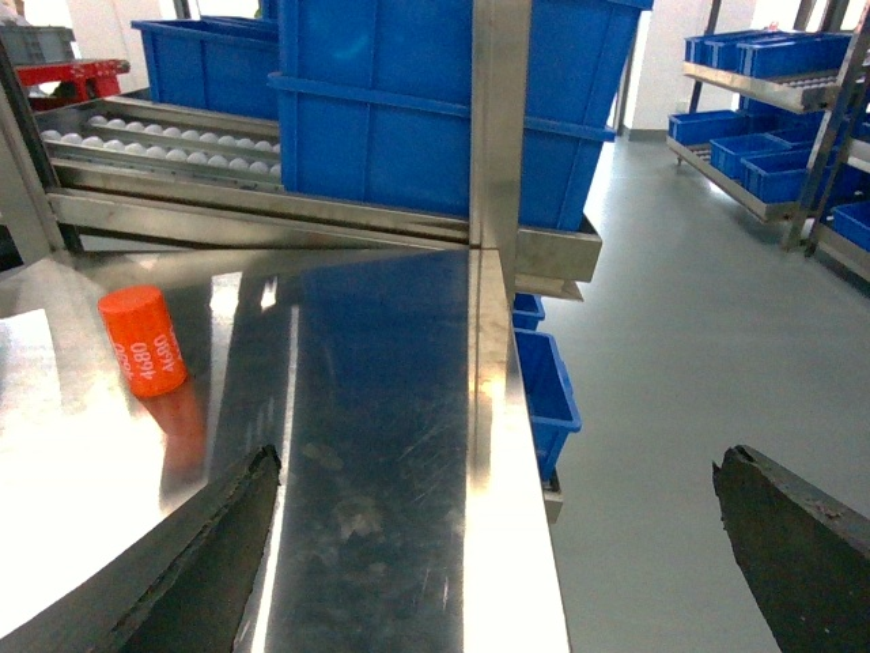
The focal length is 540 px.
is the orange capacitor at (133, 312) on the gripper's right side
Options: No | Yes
No
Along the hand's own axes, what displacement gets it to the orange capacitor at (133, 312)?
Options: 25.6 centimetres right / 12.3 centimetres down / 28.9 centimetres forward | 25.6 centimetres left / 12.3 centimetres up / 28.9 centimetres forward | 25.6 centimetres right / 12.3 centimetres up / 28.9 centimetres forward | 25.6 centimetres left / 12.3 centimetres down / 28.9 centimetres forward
25.6 centimetres left / 12.3 centimetres down / 28.9 centimetres forward
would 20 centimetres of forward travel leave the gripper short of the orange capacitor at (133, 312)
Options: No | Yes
Yes
